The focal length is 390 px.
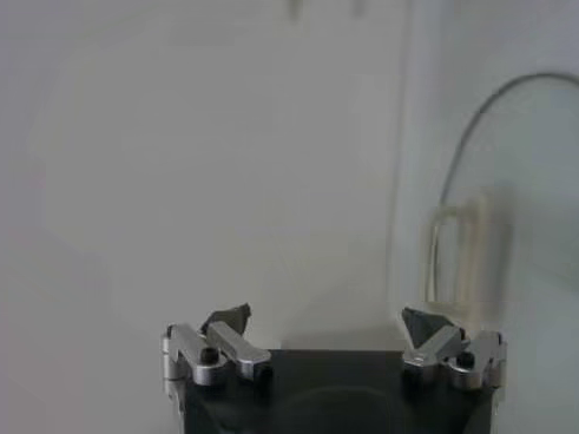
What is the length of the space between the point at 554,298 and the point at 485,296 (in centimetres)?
9.5

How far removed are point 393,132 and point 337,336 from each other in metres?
0.383

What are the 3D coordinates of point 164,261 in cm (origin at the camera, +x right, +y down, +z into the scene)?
(-22.8, 8.2, 72.4)

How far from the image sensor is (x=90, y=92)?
0.700 meters

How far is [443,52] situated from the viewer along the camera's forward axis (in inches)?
17.68

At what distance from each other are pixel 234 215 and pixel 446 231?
0.386 meters

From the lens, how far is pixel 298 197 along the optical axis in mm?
693

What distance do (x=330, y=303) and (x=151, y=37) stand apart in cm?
56.2

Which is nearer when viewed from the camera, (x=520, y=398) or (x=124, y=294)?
(x=520, y=398)

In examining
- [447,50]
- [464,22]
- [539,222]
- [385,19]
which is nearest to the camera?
[539,222]

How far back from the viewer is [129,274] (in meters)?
0.732

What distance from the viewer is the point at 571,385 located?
234 millimetres

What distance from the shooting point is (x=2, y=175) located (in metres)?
0.734

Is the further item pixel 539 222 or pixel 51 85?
pixel 51 85

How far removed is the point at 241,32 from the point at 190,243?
0.377 metres

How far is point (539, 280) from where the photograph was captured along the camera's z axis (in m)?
0.269

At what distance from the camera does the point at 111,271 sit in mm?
734

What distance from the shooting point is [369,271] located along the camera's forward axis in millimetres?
700

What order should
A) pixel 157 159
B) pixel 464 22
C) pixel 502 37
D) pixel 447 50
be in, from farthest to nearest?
1. pixel 157 159
2. pixel 447 50
3. pixel 464 22
4. pixel 502 37

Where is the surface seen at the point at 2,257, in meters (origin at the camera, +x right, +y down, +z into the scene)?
(-0.532, 0.076, 0.747)

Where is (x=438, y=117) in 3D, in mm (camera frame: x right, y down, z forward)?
(182, -122, 468)

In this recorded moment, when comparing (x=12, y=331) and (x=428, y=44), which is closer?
(x=428, y=44)

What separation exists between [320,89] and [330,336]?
1.465 feet
